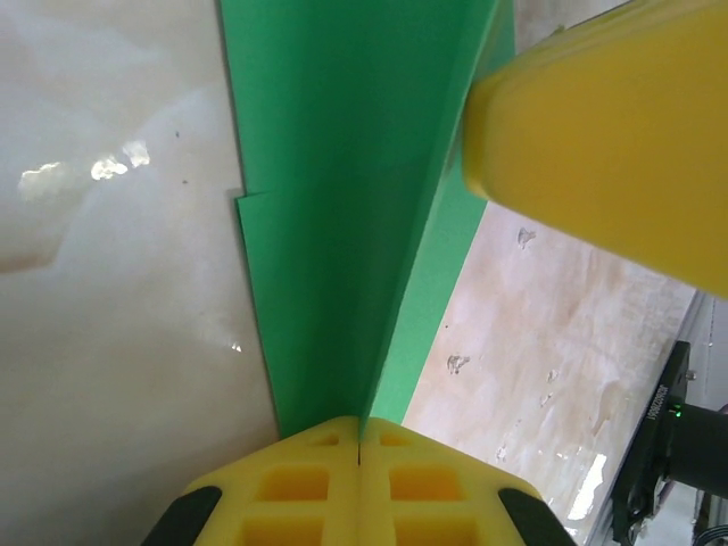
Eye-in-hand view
Q1. From the camera's viewpoint, is point (596, 344) closer in than point (364, 197)? Answer in JSON.
A1. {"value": false}

Q2. In this picture, how far from the camera is the green paper @ (330, 228) in cm? Answer in JSON.
A2. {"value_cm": 8.4}

Q3. If I drew a straight line from point (246, 130) to the green paper @ (330, 228), how long would it be in cm? Answer in JSON.
A3. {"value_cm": 2.3}

Q4. Point (191, 339) — depth in cm? Answer in JSON.
A4. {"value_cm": 7.1}

Q5. In terms of depth, which comes first from the camera: point (449, 361) or point (246, 130)? Answer in JSON.
A5. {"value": "point (246, 130)"}

